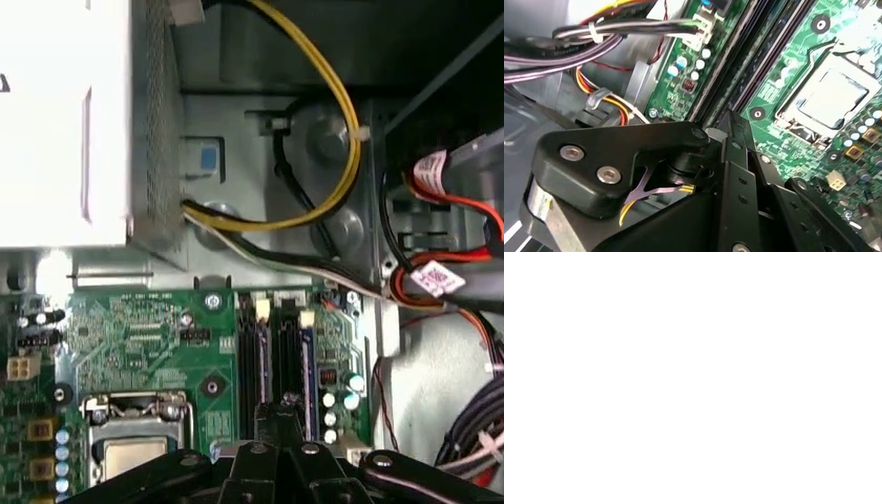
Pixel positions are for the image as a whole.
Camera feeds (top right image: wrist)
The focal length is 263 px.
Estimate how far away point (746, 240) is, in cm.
6.9
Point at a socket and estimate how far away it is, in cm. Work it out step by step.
Location: (831, 96)
Opposite edges: (792, 134), (851, 62)
Size in the image = √((851 − 792)² + (134 − 62)²) = 93 px
Actual size ≈ 6.6 cm
Depth = focal length × actual size ÷ size in the image = 263 × 6.6 ÷ 93 = 18.7 cm
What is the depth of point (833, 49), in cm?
17.2
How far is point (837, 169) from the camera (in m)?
0.225
